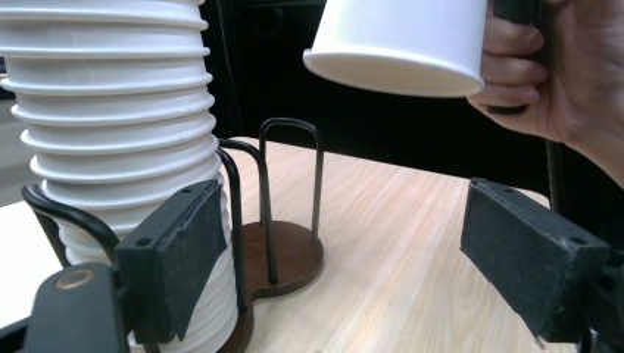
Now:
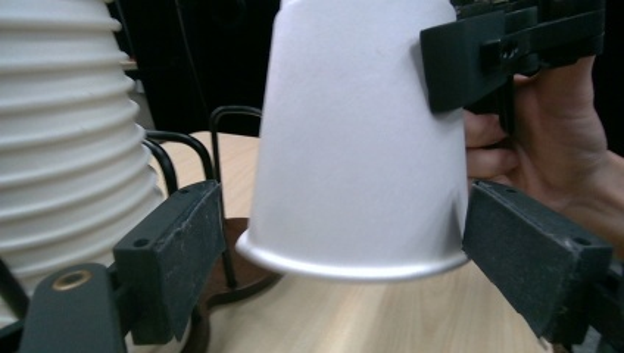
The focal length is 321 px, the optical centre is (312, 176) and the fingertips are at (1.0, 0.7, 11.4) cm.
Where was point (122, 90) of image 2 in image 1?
[207, 106]
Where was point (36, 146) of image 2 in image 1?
[146, 150]
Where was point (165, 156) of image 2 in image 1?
[231, 163]
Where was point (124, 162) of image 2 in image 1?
[201, 168]
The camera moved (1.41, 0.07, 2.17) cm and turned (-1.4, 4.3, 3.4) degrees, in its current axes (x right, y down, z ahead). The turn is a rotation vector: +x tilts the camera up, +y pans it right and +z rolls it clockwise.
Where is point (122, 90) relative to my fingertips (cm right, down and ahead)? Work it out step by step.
Match in image 1: (207, 106)
Lens distortion: small
Corrected for the turn = (207, 106) rotated by (1.4, -4.3, -3.4) degrees = (175, 103)
Shift in x = 175 - 122 = 53 px
Pixels from centre = 175 - 312 = -137 px
Depth = (focal length * move right - pixels from centre * move ahead) / shift = (321 * 1.41 - (-137) * 2.17) / 53 = (452.61 - (-297.29)) / 53 = 749.9 / 53 = 14.1 cm
Right of the camera = (x - centre x) * depth / focal length = (122 - 312) * 14.1 / 321 = -8.3 cm
Down from the camera = (y - centre y) * depth / focal length = (90 - 176) * 14.1 / 321 = -3.8 cm
Offset = (right, down, depth) - fingertips = (-8.3, -3.8, 14.1) - (1.0, 0.7, 11.4) = (-9.3, -4.5, 2.7) cm
Between the fingers? no
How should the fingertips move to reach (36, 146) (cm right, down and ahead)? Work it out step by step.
Match in image 1: (146, 150)
Lens distortion: small
Corrected for the turn = (146, 150) rotated by (1.4, -4.3, -3.4) degrees = (112, 152)
Shift in x = 112 - 36 = 76 px
Pixels from centre = 112 - 312 = -200 px
Depth = (focal length * move right - pixels from centre * move ahead) / shift = (321 * 1.41 - (-200) * 2.17) / 76 = (452.61 - (-434)) / 76 = 886.61 / 76 = 11.7 cm
Right of the camera = (x - centre x) * depth / focal length = (36 - 312) * 11.7 / 321 = -10.1 cm
Down from the camera = (y - centre y) * depth / focal length = (146 - 176) * 11.7 / 321 = -1.1 cm
Offset = (right, down, depth) - fingertips = (-10.1, -1.1, 11.7) - (1.0, 0.7, 11.4) = (-11.1, -1.8, 0.3) cm
Between the fingers? no
